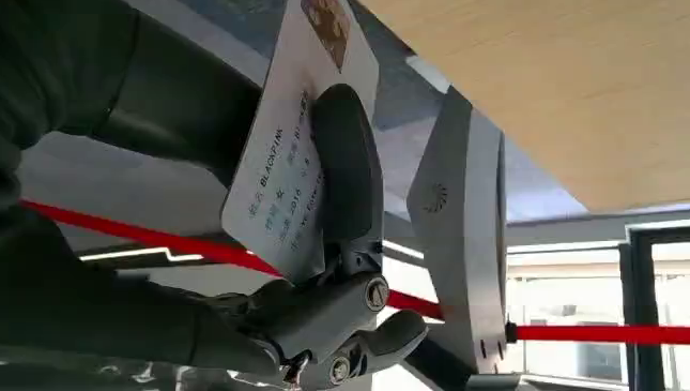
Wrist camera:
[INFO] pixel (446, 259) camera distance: 1.25 metres
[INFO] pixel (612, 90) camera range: 0.32 metres
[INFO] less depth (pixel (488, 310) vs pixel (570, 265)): pixel (488, 310)
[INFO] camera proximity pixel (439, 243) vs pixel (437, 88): pixel (439, 243)
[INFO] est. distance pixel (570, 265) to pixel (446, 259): 2.71 metres
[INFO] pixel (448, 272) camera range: 1.24 metres
